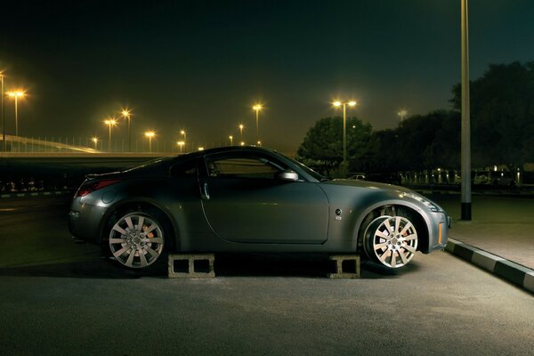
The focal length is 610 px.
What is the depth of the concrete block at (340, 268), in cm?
700.0
